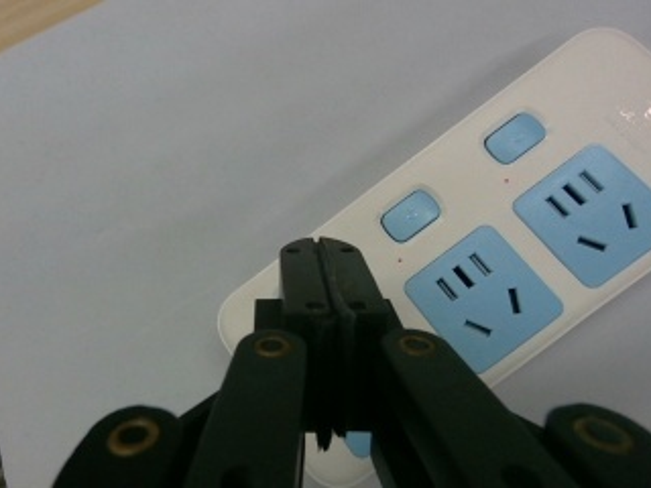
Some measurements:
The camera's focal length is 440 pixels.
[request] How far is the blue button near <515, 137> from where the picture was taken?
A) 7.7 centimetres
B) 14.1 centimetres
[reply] B
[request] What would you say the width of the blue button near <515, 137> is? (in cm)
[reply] 1.1 centimetres
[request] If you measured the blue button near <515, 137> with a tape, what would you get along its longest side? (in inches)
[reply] 0.7 inches
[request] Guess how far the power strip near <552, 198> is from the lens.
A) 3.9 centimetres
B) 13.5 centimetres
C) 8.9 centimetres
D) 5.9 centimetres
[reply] B
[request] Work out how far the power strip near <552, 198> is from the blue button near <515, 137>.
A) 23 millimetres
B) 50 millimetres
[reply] A
